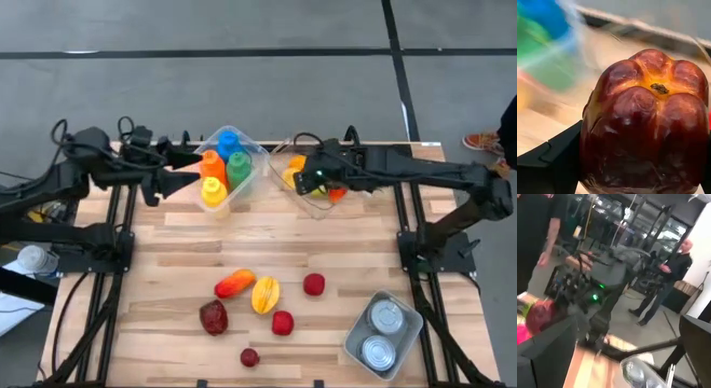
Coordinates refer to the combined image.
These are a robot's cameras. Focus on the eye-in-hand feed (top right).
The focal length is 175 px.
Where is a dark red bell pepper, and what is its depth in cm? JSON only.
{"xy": [646, 118], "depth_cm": 6.5}
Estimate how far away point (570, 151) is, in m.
0.075
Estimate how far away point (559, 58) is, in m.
0.244
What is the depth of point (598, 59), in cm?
38.3
